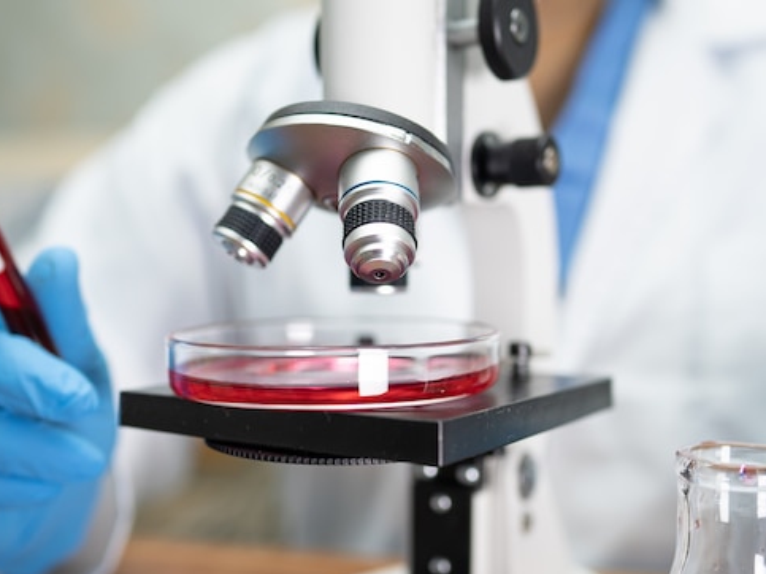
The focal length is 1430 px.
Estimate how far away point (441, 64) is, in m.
0.372
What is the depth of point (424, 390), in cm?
35.6
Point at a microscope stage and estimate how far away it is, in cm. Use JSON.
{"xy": [383, 427], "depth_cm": 33.8}
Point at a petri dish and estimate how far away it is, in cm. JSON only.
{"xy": [333, 362], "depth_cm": 35.8}
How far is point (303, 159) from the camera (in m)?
0.353
